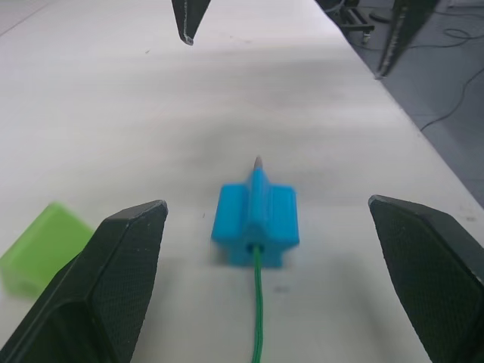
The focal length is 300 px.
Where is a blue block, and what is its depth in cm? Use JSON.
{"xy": [255, 215], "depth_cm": 10.4}
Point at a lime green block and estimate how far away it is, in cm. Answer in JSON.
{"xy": [57, 234], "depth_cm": 11.2}
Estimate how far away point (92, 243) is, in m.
0.067
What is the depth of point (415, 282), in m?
0.075
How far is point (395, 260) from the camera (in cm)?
8.5
